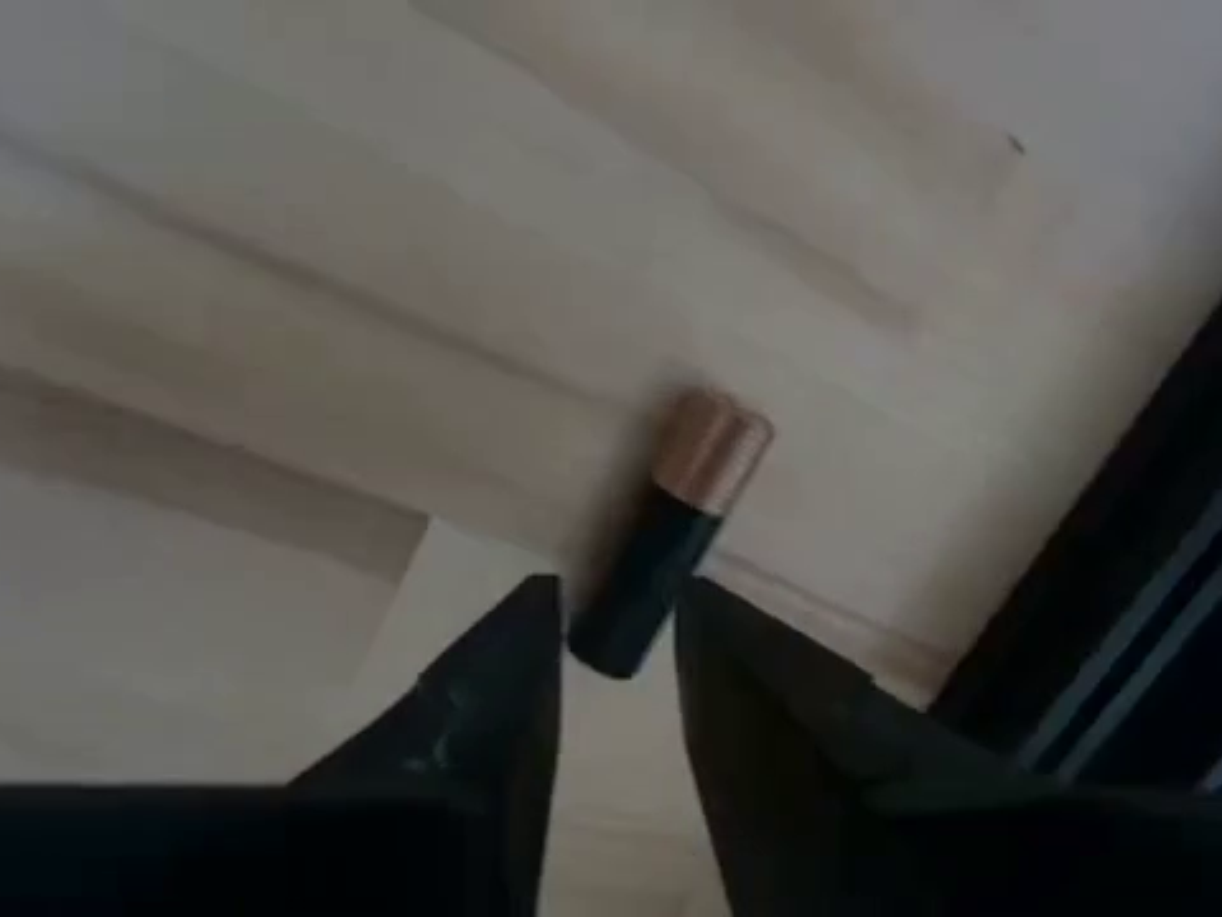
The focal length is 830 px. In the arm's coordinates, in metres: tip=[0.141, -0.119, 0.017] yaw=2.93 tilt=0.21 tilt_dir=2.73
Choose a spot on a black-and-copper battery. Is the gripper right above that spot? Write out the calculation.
Black-and-copper battery: at (719, 434)
Spot straight below the gripper: (559, 506)
Error right in the picture ≈ 0.025 m
Error up in the picture ≈ 0.012 m
Picture right, in the arm's axes = (cos(yaw), sin(yaw)) = (cos(2.93), sin(2.93)) = (-0.978, 0.210)
Picture up, in the arm's axes = (-sin(yaw), cos(yaw)) = (-0.210, -0.978)
Move = error right × picture right + error up × picture up = 0.025 × (-0.978, 0.210) + 0.012 × (-0.210, -0.978) = (-0.027, -0.006) m
Goal = tip + move = (0.141, -0.119) + (-0.027, -0.006) = (0.114, -0.125) m
Length of the move = √((-0.027)² + (-0.006)²) = 0.028 m
Lined up (within 0.02 m)? 0.028 ≥ 0.02, so no
